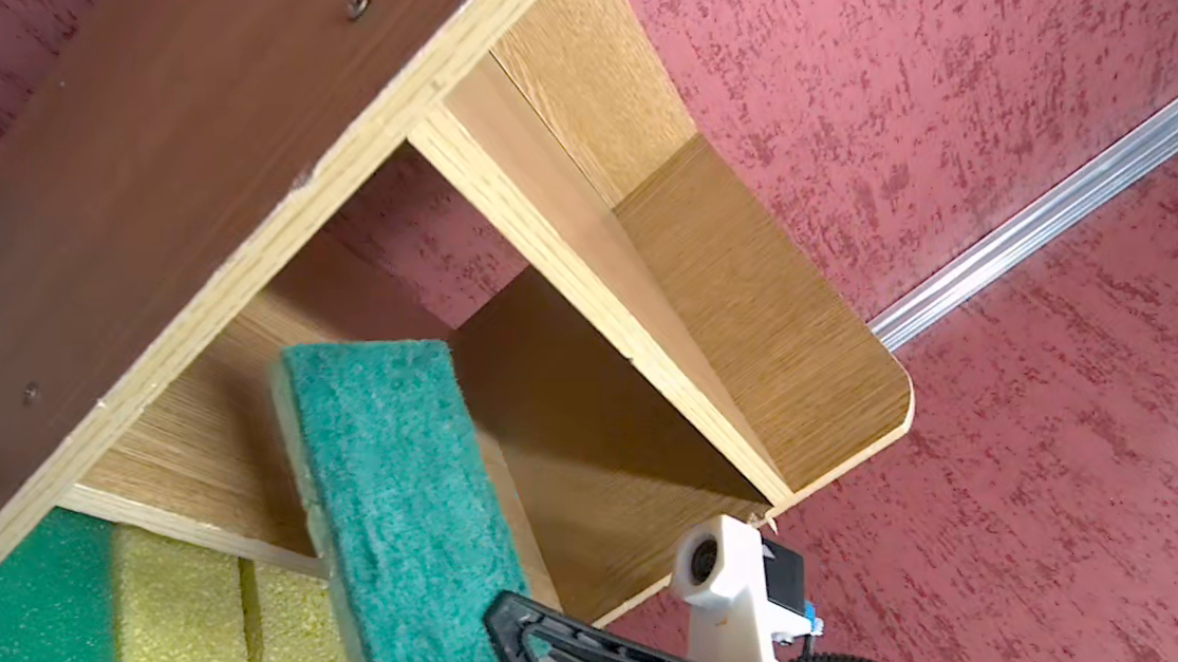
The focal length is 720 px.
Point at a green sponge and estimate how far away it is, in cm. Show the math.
Position in the image: (410, 533)
Opposite edges: (314, 545), (494, 492)
Apparent span = sqrt((494 - 314)^2 + (545 - 492)^2) = 188 px
True span ≈ 6.6 cm
Depth = focal length * true span / apparent span = 720 * 6.6 / 188 = 25.3 cm
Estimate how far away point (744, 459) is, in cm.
33.8
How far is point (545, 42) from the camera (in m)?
0.458
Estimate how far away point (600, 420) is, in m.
0.473
